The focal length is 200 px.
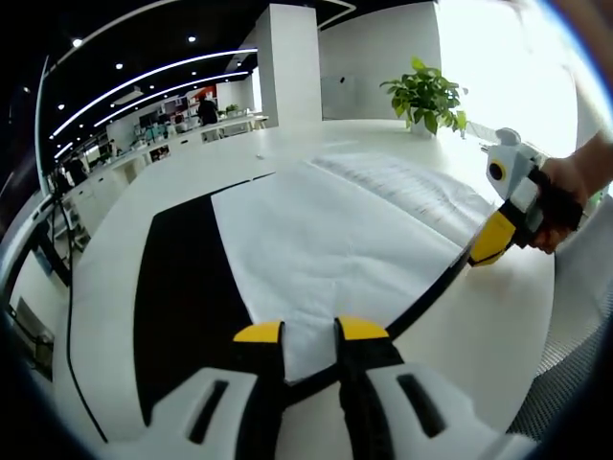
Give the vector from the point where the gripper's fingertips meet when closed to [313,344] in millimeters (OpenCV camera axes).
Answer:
(0, 11, -6)

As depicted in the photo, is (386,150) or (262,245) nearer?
(262,245)

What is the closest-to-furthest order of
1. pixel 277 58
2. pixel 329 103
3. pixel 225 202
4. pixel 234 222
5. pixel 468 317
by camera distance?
pixel 468 317 → pixel 234 222 → pixel 225 202 → pixel 277 58 → pixel 329 103

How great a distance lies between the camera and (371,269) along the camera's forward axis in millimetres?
152

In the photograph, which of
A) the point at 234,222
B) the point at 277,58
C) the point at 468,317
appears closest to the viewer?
the point at 468,317

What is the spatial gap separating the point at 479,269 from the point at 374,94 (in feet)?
10.174

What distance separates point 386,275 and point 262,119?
2584 mm

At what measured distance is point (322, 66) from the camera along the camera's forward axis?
285.2 centimetres

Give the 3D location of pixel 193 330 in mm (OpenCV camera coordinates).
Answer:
(-84, 73, 118)

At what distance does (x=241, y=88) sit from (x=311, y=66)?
4607mm

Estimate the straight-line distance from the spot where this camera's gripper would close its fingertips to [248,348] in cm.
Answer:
4.9

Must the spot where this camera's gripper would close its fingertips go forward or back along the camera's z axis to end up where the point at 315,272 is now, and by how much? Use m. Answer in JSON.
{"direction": "forward", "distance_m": 0.041}

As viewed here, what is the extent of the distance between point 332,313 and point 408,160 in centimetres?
40.5

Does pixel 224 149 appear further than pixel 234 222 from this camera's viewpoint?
Yes

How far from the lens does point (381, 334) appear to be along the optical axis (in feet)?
0.274

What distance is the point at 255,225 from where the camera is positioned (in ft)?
0.713

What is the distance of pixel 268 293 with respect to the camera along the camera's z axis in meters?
0.144

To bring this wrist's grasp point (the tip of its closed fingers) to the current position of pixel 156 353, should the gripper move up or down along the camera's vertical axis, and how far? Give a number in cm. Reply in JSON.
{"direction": "down", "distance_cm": 3.4}

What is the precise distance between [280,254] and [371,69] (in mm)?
3261

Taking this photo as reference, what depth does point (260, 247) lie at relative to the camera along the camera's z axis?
187 millimetres

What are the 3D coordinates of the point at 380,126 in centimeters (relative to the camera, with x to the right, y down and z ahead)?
(38.1, -55.1, 91.7)

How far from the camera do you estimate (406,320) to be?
117mm

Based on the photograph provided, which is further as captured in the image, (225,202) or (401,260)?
(225,202)

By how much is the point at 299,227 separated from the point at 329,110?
375.2 centimetres

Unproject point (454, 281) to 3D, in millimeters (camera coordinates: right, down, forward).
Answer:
(126, 44, 137)

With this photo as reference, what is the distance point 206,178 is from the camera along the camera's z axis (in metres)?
0.378

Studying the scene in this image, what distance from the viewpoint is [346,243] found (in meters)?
0.179
